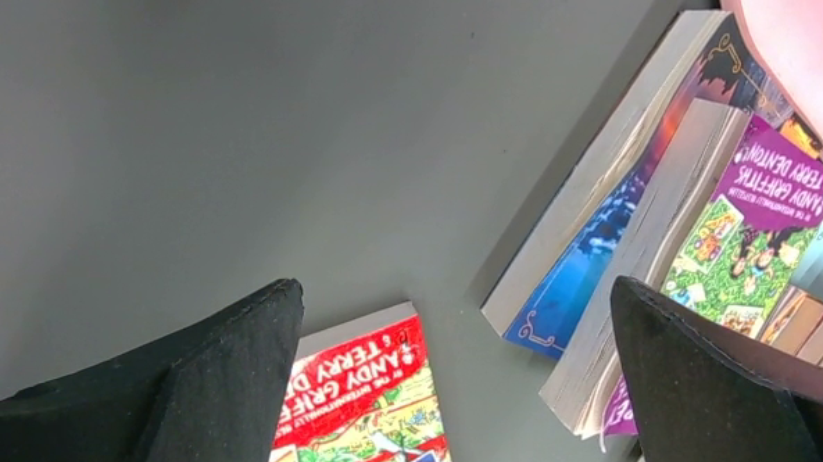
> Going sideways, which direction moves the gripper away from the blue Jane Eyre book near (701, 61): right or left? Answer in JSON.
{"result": "left"}
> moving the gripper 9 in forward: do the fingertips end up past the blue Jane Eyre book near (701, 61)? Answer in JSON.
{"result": true}
